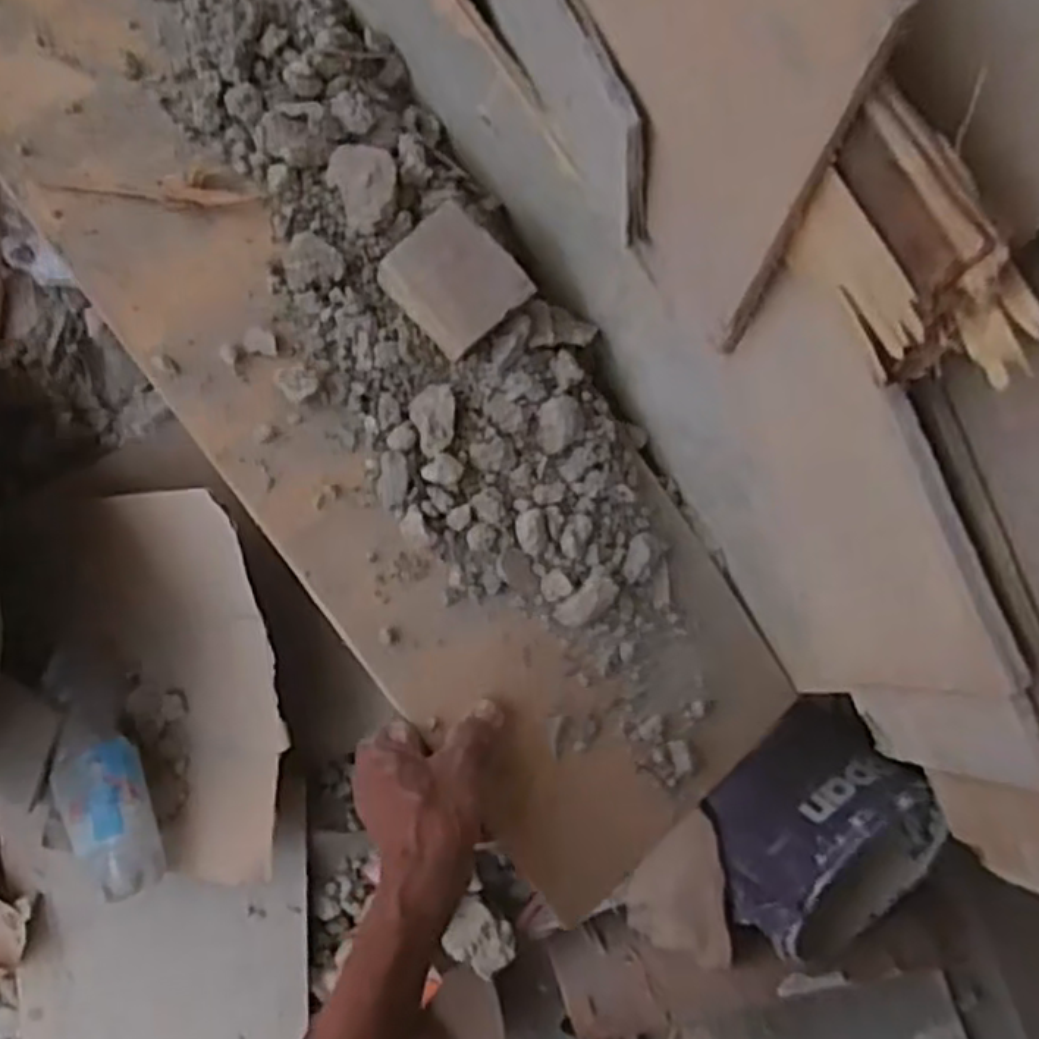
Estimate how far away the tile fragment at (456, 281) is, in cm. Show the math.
Endpoints: (406, 235), (497, 329)
Actual size ≈ 7.9 cm
Size in the image = √((497 - 406)² + (329 - 235)²) = 131 px
Focal length ≈ 970 px
Distance = focal length · actual size / size in the image = 970 · 7.9 / 131 = 58.5 cm
